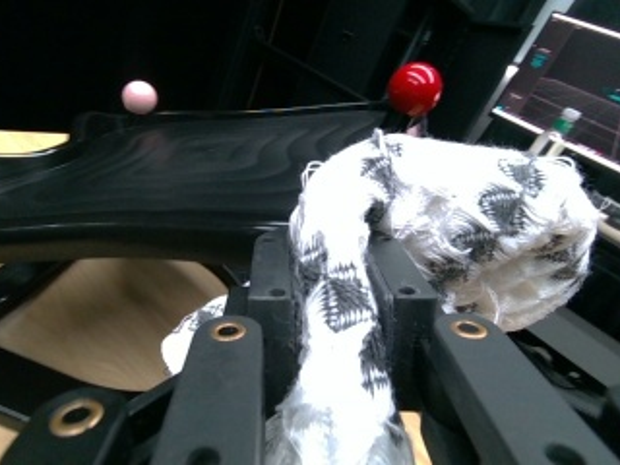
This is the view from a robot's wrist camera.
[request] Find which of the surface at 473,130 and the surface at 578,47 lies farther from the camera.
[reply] the surface at 473,130
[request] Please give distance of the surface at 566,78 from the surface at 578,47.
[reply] ~0.09 m
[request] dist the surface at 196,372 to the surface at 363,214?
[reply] ~0.05 m
